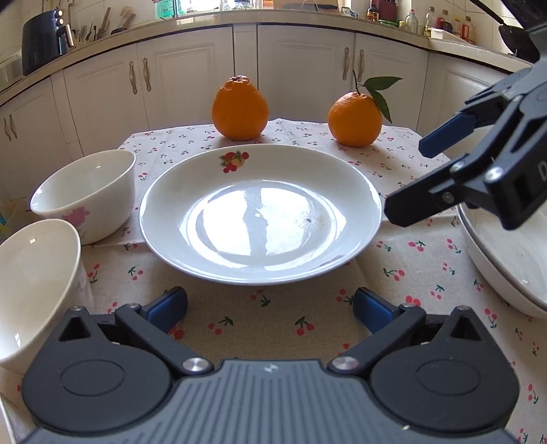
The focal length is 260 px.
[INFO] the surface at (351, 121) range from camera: 31cm.
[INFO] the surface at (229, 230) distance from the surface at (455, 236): 21cm.
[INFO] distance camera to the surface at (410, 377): 5cm.
